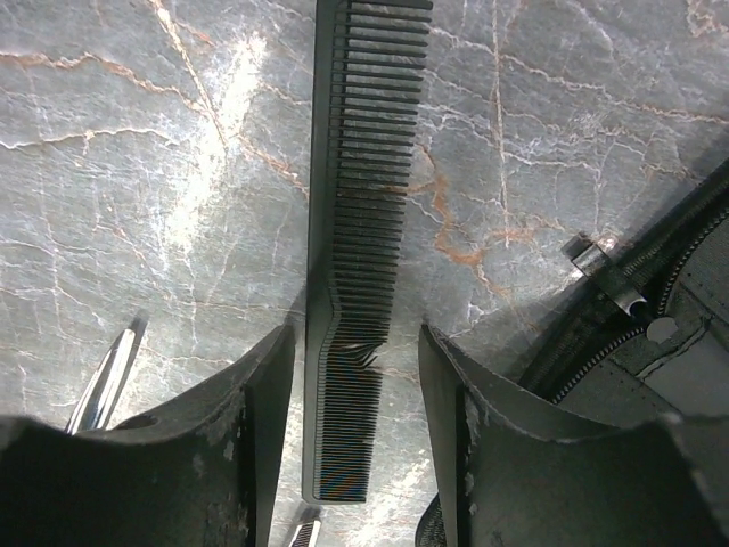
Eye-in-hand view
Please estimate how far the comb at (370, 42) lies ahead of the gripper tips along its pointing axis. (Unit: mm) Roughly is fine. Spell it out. thirty-nine millimetres
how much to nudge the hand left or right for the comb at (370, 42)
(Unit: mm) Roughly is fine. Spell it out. right by four millimetres
